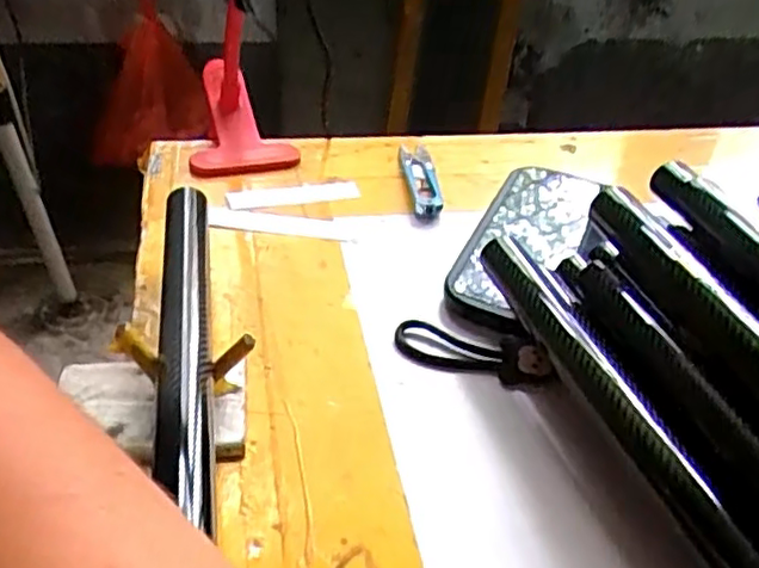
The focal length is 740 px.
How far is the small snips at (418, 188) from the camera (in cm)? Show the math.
Opposite edges: (412, 147), (433, 221)
Actual size ≈ 5.3 cm
Apparent size = √((433 − 412)² + (221 − 147)²) = 77 px
Distance = focal length × actual size ÷ apparent size = 740 × 5.3 ÷ 77 = 50.9 cm
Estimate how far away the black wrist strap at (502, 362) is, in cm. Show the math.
Opposite edges: (394, 342), (555, 369)
Actual size ≈ 8.1 cm
Apparent size = √((555 − 394)² + (369 − 342)²) = 163 px
Distance = focal length × actual size ÷ apparent size = 740 × 8.1 ÷ 163 = 36.8 cm
